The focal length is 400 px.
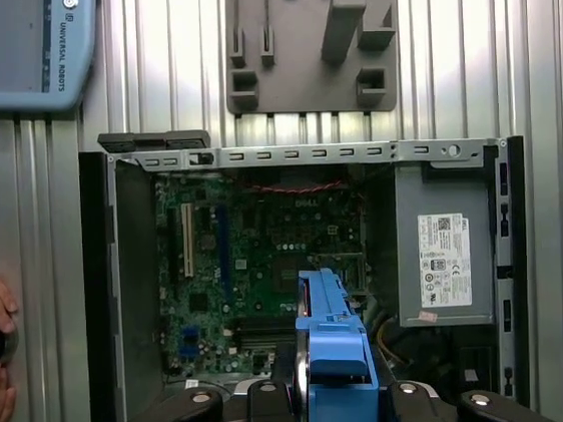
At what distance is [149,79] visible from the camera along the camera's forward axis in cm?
49.9

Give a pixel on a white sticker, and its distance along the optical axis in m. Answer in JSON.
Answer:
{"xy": [445, 258], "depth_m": 0.327}

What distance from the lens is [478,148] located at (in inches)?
12.27

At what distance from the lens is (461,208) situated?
0.326 meters

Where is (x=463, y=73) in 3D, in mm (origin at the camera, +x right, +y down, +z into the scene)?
(226, -171, 483)

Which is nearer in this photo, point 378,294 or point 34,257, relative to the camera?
point 378,294

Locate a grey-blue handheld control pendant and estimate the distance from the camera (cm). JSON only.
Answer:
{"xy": [29, 37], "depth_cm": 47.0}

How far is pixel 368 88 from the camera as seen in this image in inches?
18.33

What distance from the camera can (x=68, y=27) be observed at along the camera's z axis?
46.5 cm

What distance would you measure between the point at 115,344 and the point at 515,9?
22.87 inches

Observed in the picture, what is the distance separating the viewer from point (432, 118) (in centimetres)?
48.6

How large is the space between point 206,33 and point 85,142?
0.204 metres

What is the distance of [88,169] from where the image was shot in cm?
32.4

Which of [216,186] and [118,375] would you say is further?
[216,186]

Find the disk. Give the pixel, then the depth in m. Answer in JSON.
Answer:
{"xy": [334, 333], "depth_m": 0.137}

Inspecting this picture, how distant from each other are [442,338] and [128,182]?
0.397m

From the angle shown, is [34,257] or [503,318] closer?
[503,318]

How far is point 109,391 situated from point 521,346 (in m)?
0.339

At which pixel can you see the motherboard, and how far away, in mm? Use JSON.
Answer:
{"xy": [265, 258], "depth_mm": 474}

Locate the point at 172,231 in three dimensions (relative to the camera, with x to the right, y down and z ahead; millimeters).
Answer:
(-129, 24, 474)

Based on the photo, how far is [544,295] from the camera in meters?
0.480
